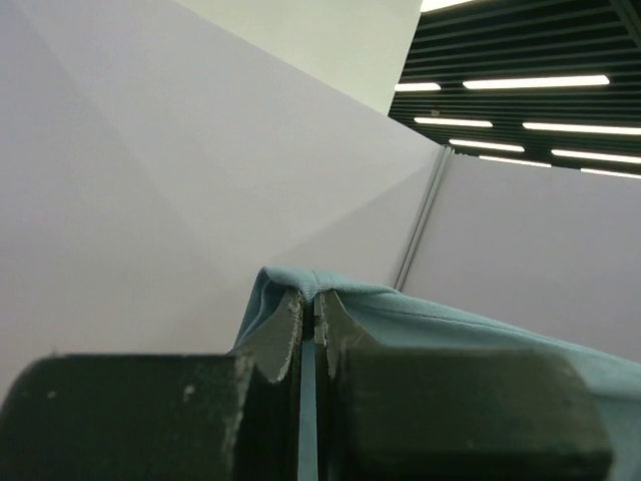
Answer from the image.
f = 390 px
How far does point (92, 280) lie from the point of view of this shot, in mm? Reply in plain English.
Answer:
In camera coordinates, point (92, 280) has a depth of 789 millimetres.
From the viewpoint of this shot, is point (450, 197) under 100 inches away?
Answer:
Yes.
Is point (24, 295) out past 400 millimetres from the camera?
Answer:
Yes.
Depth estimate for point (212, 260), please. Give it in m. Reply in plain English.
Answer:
Point (212, 260) lies at roughly 0.920 metres from the camera.
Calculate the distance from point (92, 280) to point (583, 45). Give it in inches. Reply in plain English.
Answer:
The real-world distance between point (92, 280) and point (583, 45) is approximately 117.5 inches.
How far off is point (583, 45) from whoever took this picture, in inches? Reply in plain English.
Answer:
The camera sees point (583, 45) at a depth of 96.2 inches.
